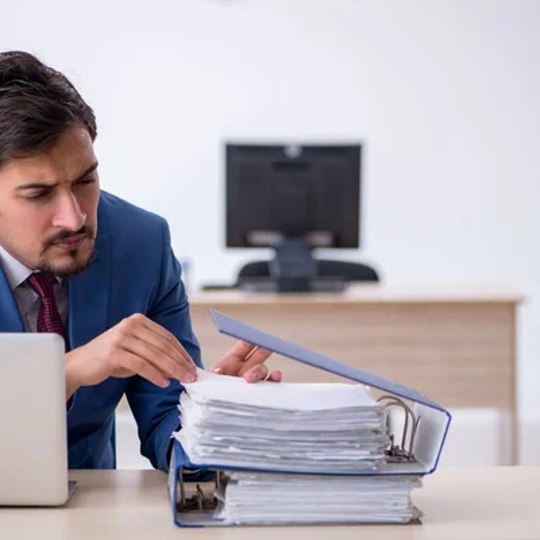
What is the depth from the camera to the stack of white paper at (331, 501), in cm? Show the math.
Opposite edges: (216, 497), (410, 497)
Physical span across the view ≈ 25.0 cm
Apparent span = 410 − 216 = 194 px
Focal length ≈ 1010 px
Distance from the camera = focal length × physical span / apparent span = 1010 × 25.0 / 194 = 130.2 cm
